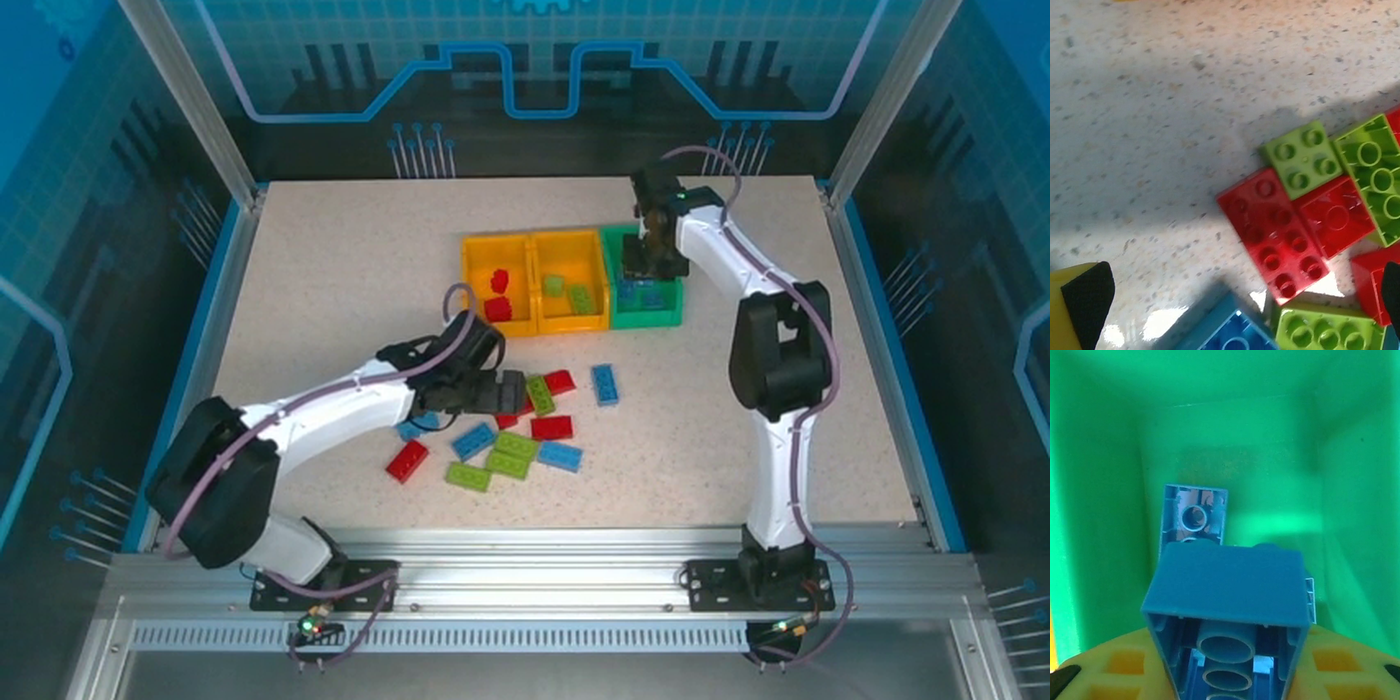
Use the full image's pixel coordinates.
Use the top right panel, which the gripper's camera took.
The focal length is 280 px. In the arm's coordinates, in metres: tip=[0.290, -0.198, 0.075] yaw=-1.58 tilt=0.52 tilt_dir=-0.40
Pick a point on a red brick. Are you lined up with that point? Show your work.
Red brick: at (1272, 233)
Spot straight below the gripper: (1224, 237)
Offset right in the picture ≈ 0.022 m
Offset up in the picture ≈ 0.006 m
Picture right, in the arm's axes = (cos(yaw), sin(yaw)) = (cos(-1.58), sin(-1.58)) = (-0.009, -1.000)
Picture up, in the arm's axes = (-sin(yaw), cos(yaw)) = (1.000, -0.009)
Move = offset right * picture right + offset up * picture up = 0.022 * (-0.009, -1.000) + 0.006 * (1.000, -0.009) = (0.006, -0.022) m
Goal = tip + move = (0.290, -0.198) + (0.006, -0.022) = (0.296, -0.220) m
Length of the move = sqrt(0.006^2 + (-0.022)^2) = 0.023 m
Lined up (within 0.02 m)? 0.023 >= 0.02, so no
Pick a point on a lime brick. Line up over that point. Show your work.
Lime brick: at (1317, 337)
Spot straight below the gripper: (1224, 237)
Offset right in the picture ≈ 0.050 m
Offset up in the picture ≈ -0.055 m
Picture right, in the arm's axes = (cos(yaw), sin(yaw)) = (cos(-1.58), sin(-1.58)) = (-0.009, -1.000)
Picture up, in the arm's axes = (-sin(yaw), cos(yaw)) = (1.000, -0.009)
Move = offset right * picture right + offset up * picture up = 0.050 * (-0.009, -1.000) + (-0.055) * (1.000, -0.009) = (-0.055, -0.050) m
Goal = tip + move = (0.290, -0.198) + (-0.055, -0.050) = (0.235, -0.248) m
Length of the move = sqrt((-0.055)^2 + (-0.050)^2) = 0.074 m
Lined up already (within 0.02 m)? 0.074 >= 0.02, so no
